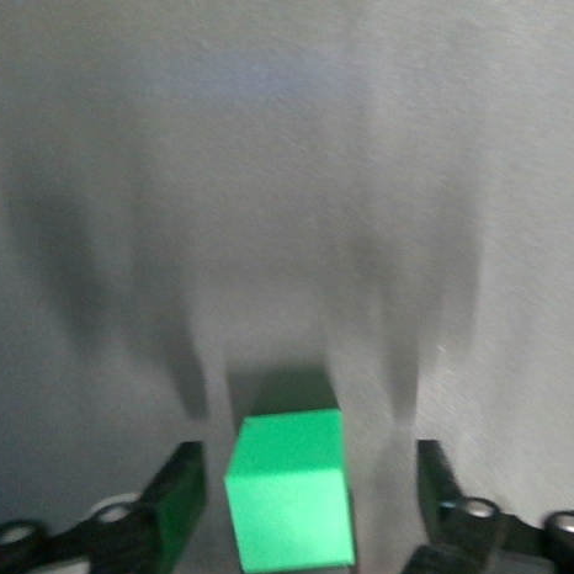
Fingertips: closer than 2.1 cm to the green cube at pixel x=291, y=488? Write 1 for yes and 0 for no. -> 0
